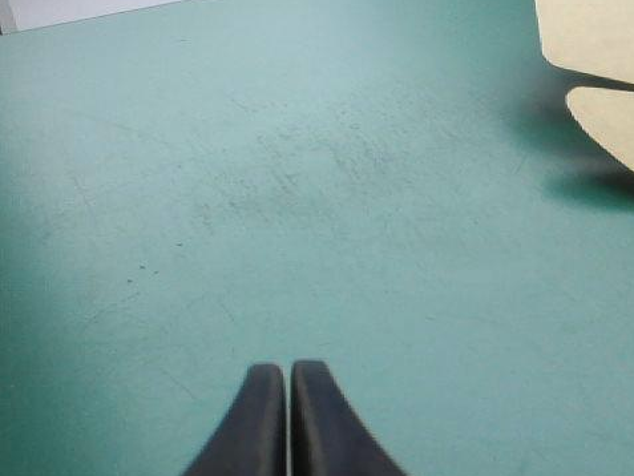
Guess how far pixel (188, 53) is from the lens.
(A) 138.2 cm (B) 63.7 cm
(B) 63.7 cm
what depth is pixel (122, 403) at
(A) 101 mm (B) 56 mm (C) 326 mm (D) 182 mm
(C) 326 mm
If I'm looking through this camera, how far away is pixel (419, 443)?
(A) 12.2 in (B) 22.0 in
(A) 12.2 in
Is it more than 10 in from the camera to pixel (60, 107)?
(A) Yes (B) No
(A) Yes
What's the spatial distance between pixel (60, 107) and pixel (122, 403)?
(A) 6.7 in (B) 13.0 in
(B) 13.0 in
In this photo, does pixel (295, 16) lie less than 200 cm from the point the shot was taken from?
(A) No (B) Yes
(B) Yes
